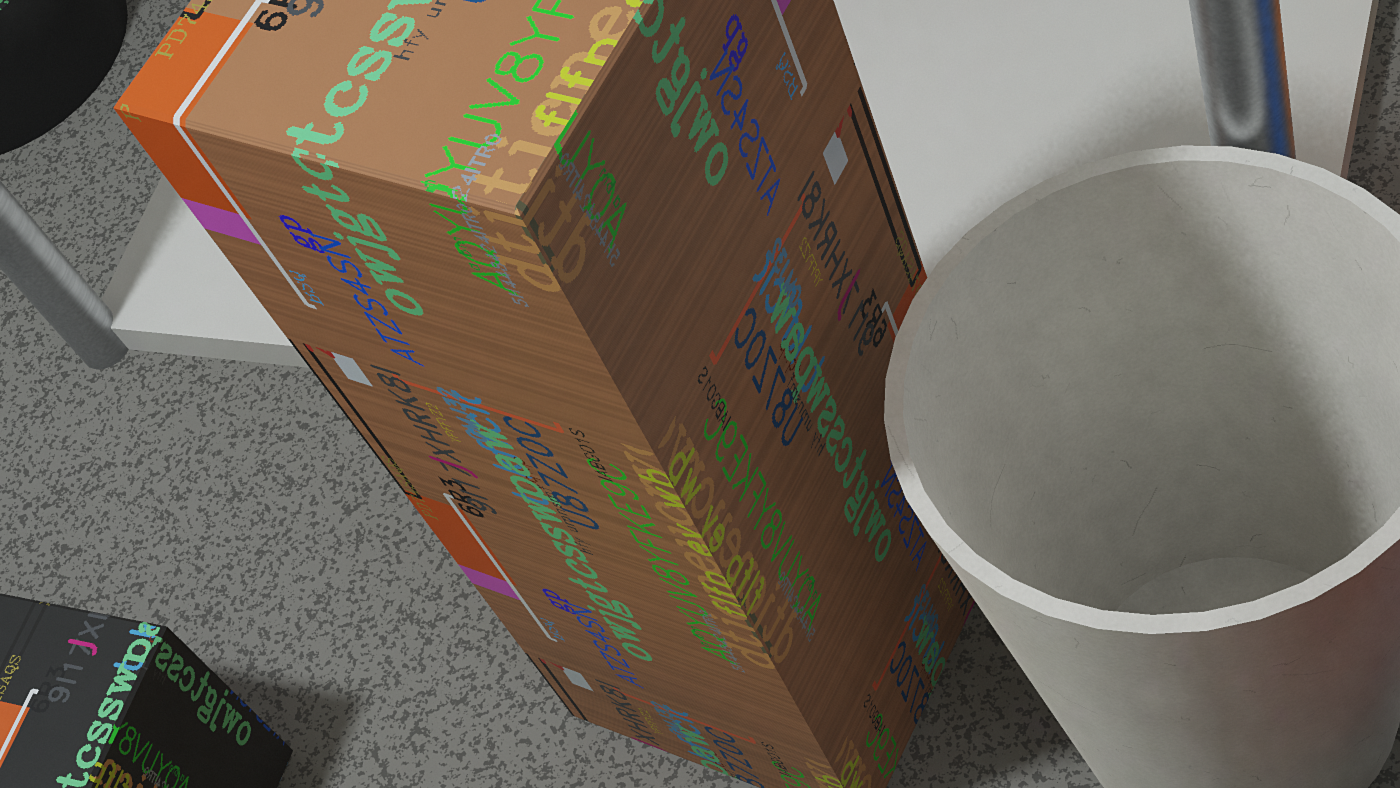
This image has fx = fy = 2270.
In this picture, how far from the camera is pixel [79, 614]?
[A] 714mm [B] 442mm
B

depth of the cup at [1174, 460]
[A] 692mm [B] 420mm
B

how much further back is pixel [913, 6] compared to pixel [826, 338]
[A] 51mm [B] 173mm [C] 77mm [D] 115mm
B

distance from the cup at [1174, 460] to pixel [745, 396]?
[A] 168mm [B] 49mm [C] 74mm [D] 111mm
D

